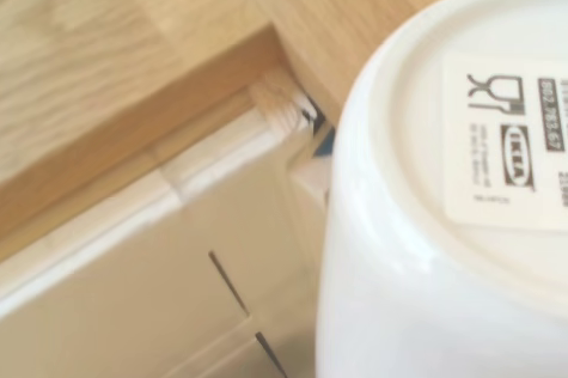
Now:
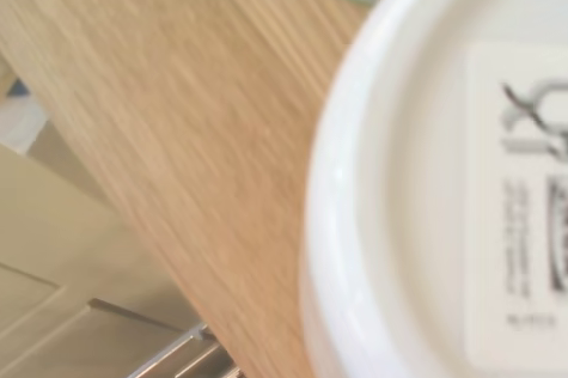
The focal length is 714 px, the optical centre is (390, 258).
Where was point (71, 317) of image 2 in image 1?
[241, 346]
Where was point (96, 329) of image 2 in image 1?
[248, 362]
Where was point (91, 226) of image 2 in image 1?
[292, 265]
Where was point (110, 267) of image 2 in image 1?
[283, 304]
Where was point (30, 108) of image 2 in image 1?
[327, 165]
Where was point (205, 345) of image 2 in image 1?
hidden
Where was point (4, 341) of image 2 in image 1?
[196, 359]
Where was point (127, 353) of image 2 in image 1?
out of view
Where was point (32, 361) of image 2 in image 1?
out of view
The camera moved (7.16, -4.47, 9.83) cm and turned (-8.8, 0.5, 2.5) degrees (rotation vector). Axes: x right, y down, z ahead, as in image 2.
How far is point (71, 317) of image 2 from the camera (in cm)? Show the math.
In image 1: (241, 346)
Lens distortion: small
Without the rotation = (241, 346) rotated by (8.8, -0.5, -2.5) degrees = (237, 242)
Disparity in x = 237 − 71 = 166 px
Pixels from centre = 237 − 390 = -153 px
Depth = (focal length × move right − pixels from centre × move ahead) ÷ disparity = (714 × 7.16 − (-153) × 9.83) ÷ 166 = (5112.24 − (-1503.99)) ÷ 166 = 6616.23 ÷ 166 = 39.9 cm
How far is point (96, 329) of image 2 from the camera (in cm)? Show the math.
In image 1: (248, 362)
Lens distortion: small
Without the rotation = (248, 362) rotated by (8.8, -0.5, -2.5) degrees = (245, 258)
Disparity in x = 245 − 96 = 149 px
Pixels from centre = 245 − 390 = -145 px
Depth = (focal length × move right − pixels from centre × move ahead) ÷ disparity = (714 × 7.16 − (-145) × 9.83) ÷ 149 = (5112.24 − (-1425.35)) ÷ 149 = 6537.59 ÷ 149 = 43.9 cm
